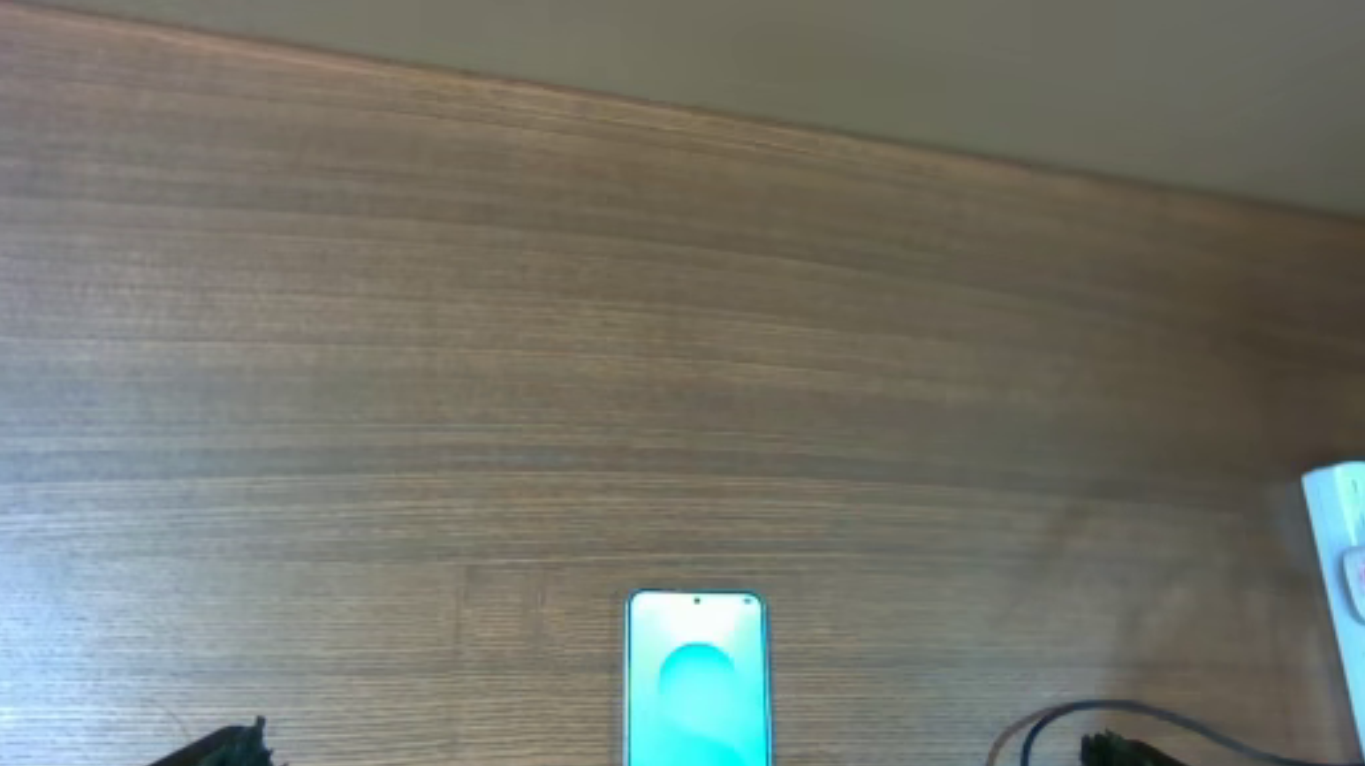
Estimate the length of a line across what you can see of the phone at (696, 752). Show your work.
Physical size: about 7.0 cm
Edges: (624, 752), (769, 752)
Size in the image = 769 - 624 = 145 px
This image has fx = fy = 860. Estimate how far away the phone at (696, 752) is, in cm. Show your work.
Depth = focal length * physical size / size in the image = 860 * 7.0 / 145 = 41.5 cm
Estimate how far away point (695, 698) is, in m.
0.412
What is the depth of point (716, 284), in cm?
49.3
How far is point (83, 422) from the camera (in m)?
0.386
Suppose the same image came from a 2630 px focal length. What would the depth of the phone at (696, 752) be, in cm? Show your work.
Depth = focal length * physical size / size in the image = 2630 * 7.0 / 145 = 127.0 cm
